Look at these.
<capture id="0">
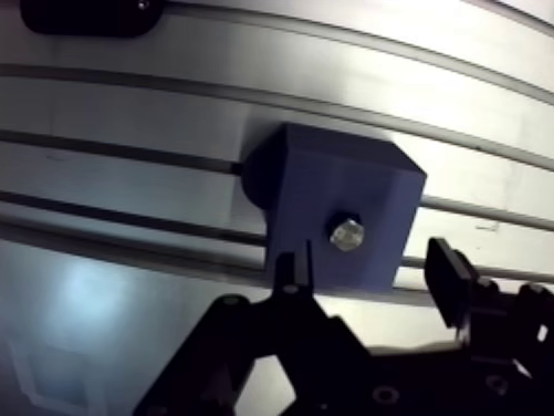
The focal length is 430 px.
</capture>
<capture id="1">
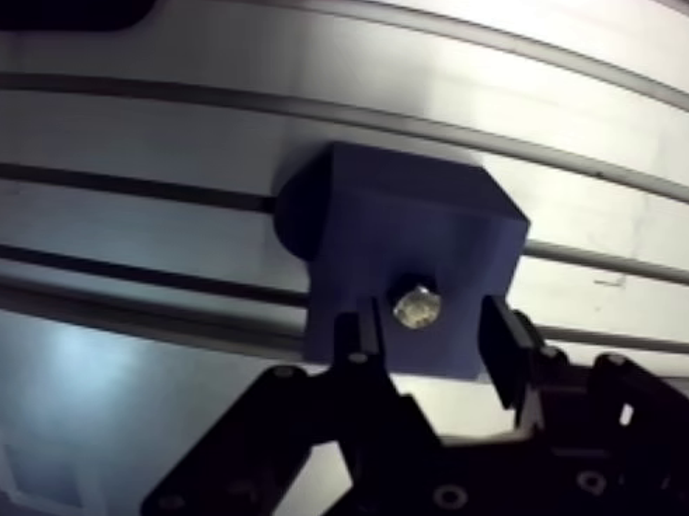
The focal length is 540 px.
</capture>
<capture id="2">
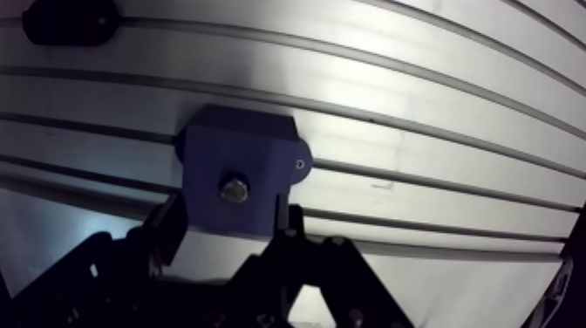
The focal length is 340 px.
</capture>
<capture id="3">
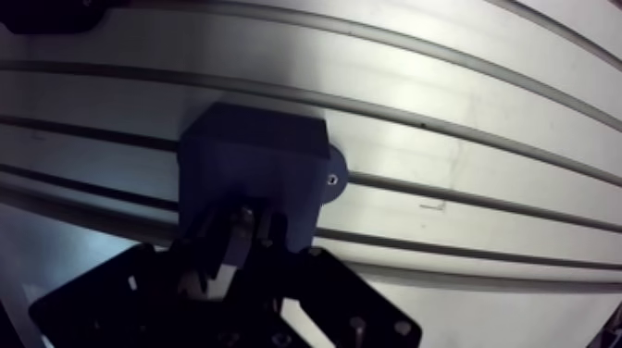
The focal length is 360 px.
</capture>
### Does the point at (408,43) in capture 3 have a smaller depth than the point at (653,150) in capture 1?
Yes.

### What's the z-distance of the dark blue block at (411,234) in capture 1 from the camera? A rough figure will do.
19 cm.

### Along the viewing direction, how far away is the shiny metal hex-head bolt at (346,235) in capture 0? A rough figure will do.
21 cm.

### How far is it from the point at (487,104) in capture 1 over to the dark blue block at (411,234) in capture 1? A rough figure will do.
9 cm.

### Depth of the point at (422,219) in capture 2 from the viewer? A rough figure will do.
32 cm.

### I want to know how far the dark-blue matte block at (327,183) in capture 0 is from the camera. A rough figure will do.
21 cm.

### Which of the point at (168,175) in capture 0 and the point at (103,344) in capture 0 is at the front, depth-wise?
The point at (168,175) in capture 0.

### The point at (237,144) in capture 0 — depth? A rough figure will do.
27 cm.

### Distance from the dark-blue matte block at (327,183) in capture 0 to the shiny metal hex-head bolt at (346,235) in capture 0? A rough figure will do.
3 cm.

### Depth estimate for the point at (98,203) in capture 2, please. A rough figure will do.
29 cm.

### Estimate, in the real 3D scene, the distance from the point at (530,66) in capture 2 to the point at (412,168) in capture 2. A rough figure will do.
17 cm.

